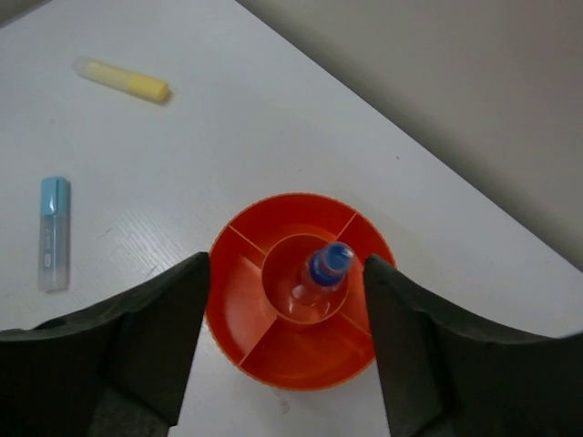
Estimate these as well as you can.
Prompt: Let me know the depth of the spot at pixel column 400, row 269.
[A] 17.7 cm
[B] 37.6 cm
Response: [B]

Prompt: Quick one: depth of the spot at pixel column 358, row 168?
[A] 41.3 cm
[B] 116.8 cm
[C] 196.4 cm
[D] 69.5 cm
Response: [A]

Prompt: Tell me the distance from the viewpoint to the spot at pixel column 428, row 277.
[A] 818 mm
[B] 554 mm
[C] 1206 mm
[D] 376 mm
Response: [D]

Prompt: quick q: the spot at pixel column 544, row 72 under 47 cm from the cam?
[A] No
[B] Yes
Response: [B]

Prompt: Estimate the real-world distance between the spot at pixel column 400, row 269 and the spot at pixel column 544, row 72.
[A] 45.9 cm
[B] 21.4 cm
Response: [B]

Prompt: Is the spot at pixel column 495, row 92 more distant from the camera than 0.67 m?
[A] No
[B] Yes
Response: [A]

